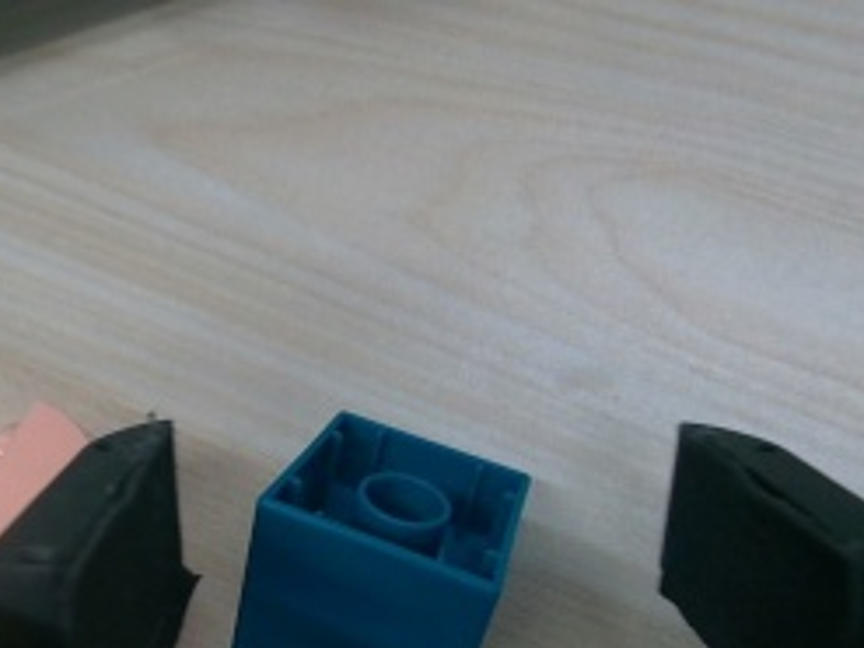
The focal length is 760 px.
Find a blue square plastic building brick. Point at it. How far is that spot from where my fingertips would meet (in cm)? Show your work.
Where the fingertips would meet: pixel (415, 464), depth: about 11.2 cm
Blue square plastic building brick: pixel (442, 499), depth: about 8.1 cm
Forward = object depth - fingertip depth = 8.1 - 11.2 = -3.1 cm
Right of the fingertips: about 0.0 cm
Down from the fingertips: about 0.2 cm
Distance = sqrt(forward^2 + right^2 + down^2) = sqrt((-3.1)^2 + 0.0^2 + 0.2^2) = 3.1 cm
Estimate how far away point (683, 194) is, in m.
0.139
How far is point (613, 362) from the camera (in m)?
0.130
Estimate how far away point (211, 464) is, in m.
0.131
